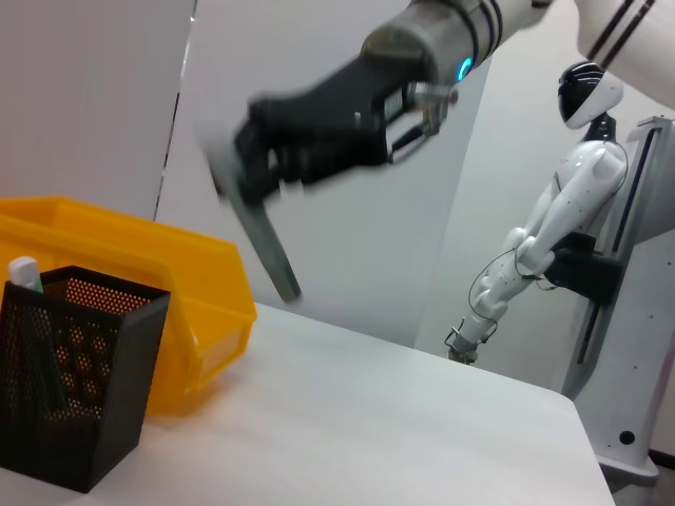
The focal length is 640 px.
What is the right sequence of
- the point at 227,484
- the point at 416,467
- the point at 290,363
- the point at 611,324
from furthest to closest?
the point at 611,324 → the point at 290,363 → the point at 416,467 → the point at 227,484

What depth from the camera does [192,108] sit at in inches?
35.07

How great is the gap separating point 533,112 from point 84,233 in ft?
7.212

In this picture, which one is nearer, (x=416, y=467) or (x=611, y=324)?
(x=416, y=467)

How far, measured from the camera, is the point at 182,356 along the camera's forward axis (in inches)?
18.22

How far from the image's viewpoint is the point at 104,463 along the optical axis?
1.284 feet

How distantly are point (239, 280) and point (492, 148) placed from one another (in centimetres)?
211.8

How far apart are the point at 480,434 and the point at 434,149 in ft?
1.293

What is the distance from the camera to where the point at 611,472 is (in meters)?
1.938

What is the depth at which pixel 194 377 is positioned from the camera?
47.5 cm

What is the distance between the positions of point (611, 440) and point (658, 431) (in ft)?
2.468

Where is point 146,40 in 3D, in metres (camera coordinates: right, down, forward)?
(-0.224, -0.262, 0.788)

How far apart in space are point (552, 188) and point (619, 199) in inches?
9.75

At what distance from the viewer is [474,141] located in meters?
2.542

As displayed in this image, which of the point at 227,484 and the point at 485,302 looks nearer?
the point at 227,484

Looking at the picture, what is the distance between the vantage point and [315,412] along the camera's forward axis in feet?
1.847

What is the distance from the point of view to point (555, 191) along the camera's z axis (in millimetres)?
2103

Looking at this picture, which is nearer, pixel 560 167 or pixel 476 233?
pixel 560 167

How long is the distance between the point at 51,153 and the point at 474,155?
2.080 m

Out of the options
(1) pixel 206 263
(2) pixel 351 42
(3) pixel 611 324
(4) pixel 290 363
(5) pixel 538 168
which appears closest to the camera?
(1) pixel 206 263

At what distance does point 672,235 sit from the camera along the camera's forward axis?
6.175ft

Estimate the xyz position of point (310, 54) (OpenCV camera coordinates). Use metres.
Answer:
(-0.027, -0.268, 0.857)

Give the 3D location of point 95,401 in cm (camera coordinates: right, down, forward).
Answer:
(-13.3, 8.2, 36.7)
